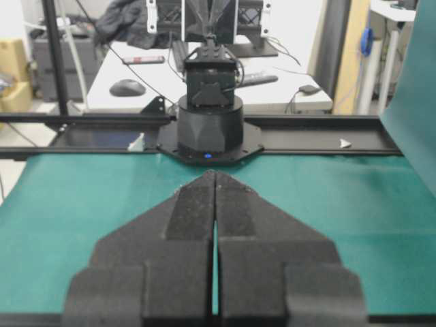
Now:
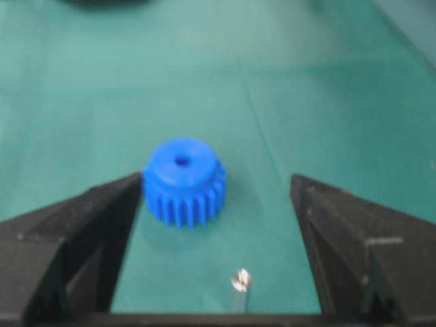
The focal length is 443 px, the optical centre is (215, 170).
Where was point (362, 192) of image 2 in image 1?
out of view
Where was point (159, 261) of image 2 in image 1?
out of view
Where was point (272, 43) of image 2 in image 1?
[338, 211]
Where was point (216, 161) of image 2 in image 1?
hidden
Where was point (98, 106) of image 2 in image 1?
hidden
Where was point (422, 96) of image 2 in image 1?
out of view
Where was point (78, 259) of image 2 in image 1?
on the gripper
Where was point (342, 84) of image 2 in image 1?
[394, 250]
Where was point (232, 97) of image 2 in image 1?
hidden
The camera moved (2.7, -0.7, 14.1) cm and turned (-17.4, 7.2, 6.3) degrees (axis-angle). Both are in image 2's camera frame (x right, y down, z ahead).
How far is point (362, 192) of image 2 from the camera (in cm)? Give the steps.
Same point in image 1: out of view, so can't triangulate
Depth by eye ≈ 36.9 cm
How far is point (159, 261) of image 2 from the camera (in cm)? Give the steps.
Same point in image 1: out of view, so can't triangulate
Depth by eye ≈ 32.0 cm
